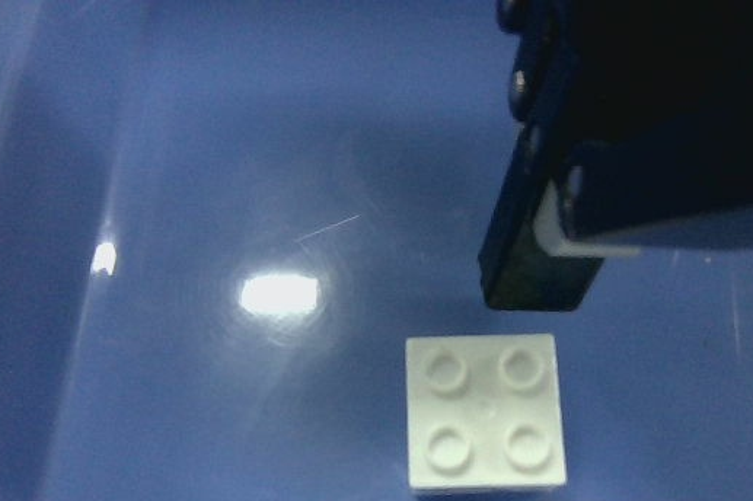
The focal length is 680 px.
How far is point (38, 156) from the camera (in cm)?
16.6
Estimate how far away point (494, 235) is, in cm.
13.4
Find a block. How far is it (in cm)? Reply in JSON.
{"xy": [482, 393], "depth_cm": 14.2}
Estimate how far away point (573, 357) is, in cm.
16.4
